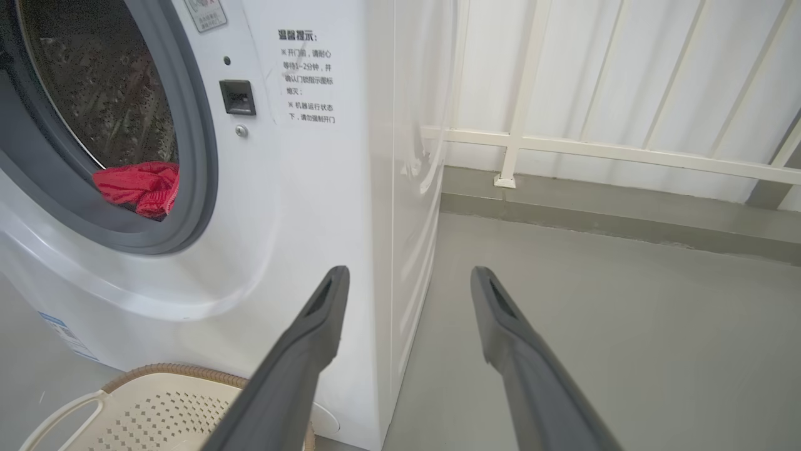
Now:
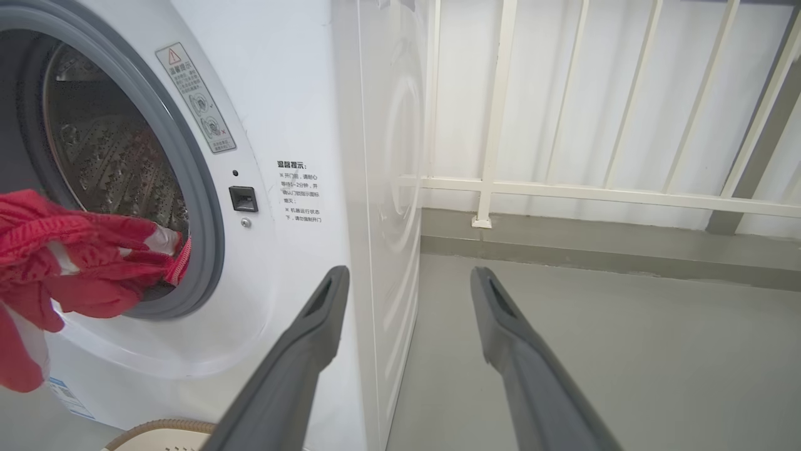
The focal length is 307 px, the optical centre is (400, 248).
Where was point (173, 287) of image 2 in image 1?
[161, 218]
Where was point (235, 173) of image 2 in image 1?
[227, 60]
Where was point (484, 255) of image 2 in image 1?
[505, 216]
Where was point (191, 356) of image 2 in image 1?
[189, 297]
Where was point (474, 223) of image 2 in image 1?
[497, 182]
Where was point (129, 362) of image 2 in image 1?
[124, 301]
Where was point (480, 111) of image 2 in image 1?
[513, 54]
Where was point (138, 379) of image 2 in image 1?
[135, 320]
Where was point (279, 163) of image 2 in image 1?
[281, 33]
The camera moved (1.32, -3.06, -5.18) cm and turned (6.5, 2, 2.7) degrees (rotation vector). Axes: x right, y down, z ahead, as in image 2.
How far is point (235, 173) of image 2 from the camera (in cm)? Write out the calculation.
Match in image 1: (227, 60)
Lens distortion: small
Corrected for the turn = (227, 60) rotated by (-6.5, -2, -2.7) degrees = (216, 110)
Shift in y = 110 − 173 = -63 px
Pixels from centre = 110 − 248 = -138 px
Depth = (focal length × move down − pixels from centre × move ahead) ÷ shift = (307 × (-3.06) − (-138) × (-5.18)) ÷ (-63) = (-939.42 − 714.84) ÷ (-63) = -1654.26 ÷ (-63) = 26.3 cm
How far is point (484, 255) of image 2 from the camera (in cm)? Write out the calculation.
Match in image 1: (505, 216)
Lens distortion: small
Corrected for the turn = (505, 216) rotated by (-6.5, -2, -2.7) degrees = (492, 247)
Shift in x = 492 − 484 = 8 px, too small to triangulate
Depth by eye ≈ 112.2 cm
